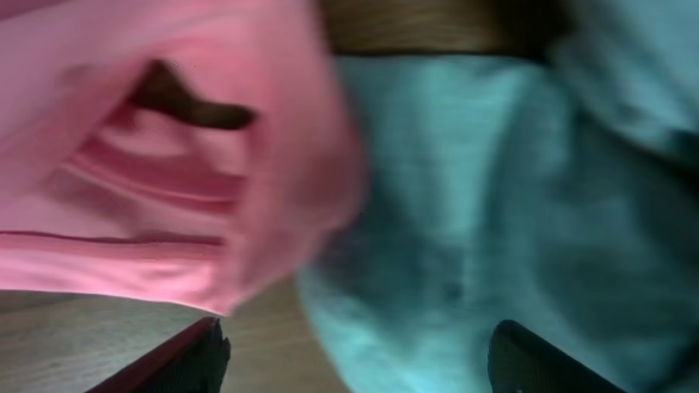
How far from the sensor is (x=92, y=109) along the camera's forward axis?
0.094 metres

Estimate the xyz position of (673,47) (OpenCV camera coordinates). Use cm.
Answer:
(5.2, -2.4, 6.0)

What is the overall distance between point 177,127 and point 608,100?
3.94 inches

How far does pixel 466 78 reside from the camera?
0.097m

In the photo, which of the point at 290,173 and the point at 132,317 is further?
the point at 132,317

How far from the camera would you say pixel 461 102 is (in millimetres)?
97

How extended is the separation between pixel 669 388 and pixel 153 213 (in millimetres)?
138

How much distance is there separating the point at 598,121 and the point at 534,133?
14mm

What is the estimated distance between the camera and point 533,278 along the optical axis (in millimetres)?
101

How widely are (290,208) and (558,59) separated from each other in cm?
7.4

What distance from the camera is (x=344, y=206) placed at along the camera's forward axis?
105 millimetres

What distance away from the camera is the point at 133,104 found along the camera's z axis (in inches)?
4.02

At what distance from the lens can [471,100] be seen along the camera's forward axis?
0.318 feet

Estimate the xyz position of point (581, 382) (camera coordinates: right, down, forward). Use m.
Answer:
(0.038, 0.030, 0.062)

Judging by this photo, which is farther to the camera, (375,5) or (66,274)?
(66,274)

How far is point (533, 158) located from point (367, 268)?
52 millimetres

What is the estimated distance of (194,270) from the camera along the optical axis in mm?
115

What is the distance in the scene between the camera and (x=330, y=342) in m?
0.116

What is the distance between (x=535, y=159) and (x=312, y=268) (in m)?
0.067

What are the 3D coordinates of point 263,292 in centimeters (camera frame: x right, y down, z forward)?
(-2.6, 2.9, 11.9)

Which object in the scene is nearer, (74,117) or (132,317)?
(74,117)
